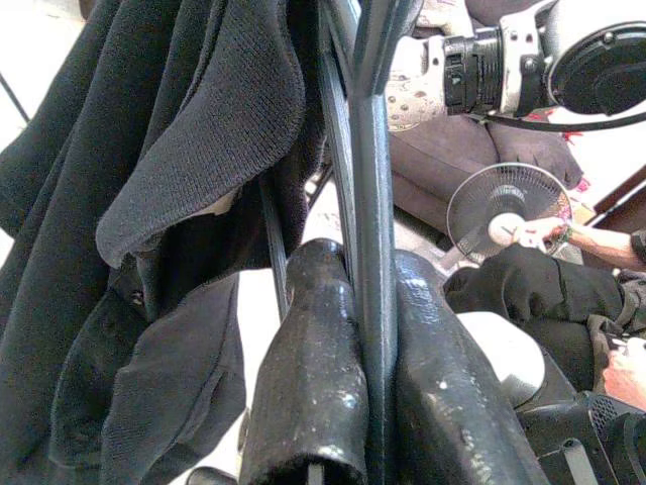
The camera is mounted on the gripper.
Relative to the camera, is pixel column 230, row 75 farther off than the bar at column 378, row 303?
a) Yes
b) No
a)
Need the closer of the seated person at column 566, row 303 and the fan at column 505, row 208 to the camera.
a) the fan
b) the seated person
b)
Guess how far pixel column 465, row 250 is from the lens.
a) 27 in
b) 17 in
c) 11 in
d) 44 in
d)
What's the distance between the bar at column 378, row 303 and pixel column 286, row 15?
a) 5 in
b) 11 in
c) 22 in
d) 3 in
d)
Which of pixel column 238, row 60 and pixel column 407, row 96 is at the front, depth-wise?
a) pixel column 407, row 96
b) pixel column 238, row 60
b)
Distance from camera to pixel column 290, row 128: does it exceed 8 in?
a) No
b) Yes
a)
Any idea how far the seated person at column 566, row 303 is from the fan at column 505, row 208?
a) 6 in
b) 13 in
b)
Checking: how far is pixel column 286, row 15 from my camera right now?
a) 4 in
b) 2 in
a)
